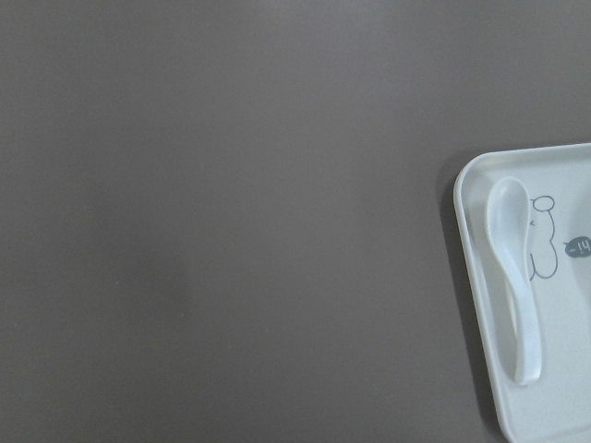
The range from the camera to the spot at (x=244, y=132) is 11.6 inches.
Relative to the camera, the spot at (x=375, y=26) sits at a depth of 12.9 inches.
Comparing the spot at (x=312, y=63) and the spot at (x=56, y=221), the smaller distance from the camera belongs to the spot at (x=56, y=221).
